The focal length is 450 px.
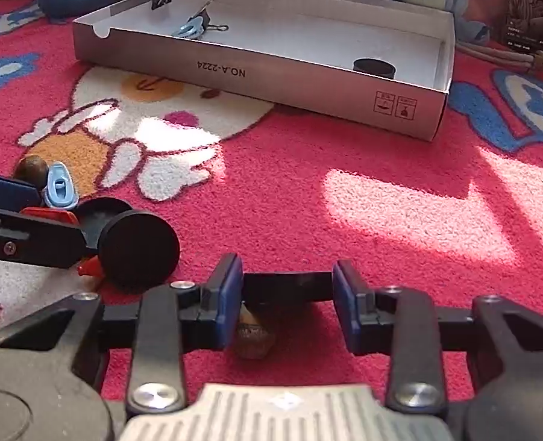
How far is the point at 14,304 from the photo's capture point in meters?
0.16

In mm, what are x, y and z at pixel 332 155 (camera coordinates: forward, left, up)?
(257, -35, 38)

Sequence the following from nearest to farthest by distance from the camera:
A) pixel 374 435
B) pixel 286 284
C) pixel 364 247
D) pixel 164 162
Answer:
pixel 374 435
pixel 286 284
pixel 364 247
pixel 164 162

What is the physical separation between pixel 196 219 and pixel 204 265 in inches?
1.17

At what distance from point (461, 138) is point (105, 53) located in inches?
10.94

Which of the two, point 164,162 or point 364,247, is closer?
point 364,247

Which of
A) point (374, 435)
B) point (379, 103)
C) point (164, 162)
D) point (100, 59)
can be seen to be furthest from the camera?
point (100, 59)

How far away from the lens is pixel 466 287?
0.598 ft

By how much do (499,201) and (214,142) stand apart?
167mm

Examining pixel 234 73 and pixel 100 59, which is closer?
pixel 234 73

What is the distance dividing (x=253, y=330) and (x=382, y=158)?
5.69 inches

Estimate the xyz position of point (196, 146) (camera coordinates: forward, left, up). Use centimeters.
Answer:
(25.4, 4.3, 4.2)

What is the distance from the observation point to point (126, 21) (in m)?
0.38

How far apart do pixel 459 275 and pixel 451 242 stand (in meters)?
0.02

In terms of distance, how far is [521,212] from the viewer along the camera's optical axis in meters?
0.22

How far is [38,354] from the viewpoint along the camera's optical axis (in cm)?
6.6

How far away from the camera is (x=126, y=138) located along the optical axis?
0.846 ft

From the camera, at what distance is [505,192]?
9.13 inches

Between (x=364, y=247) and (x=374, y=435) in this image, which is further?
(x=364, y=247)

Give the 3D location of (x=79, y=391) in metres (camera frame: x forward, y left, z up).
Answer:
(0.059, 0.028, -0.026)

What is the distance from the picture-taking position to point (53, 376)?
0.06 metres

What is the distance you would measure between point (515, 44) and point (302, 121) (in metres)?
0.34

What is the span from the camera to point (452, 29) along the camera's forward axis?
36.0cm
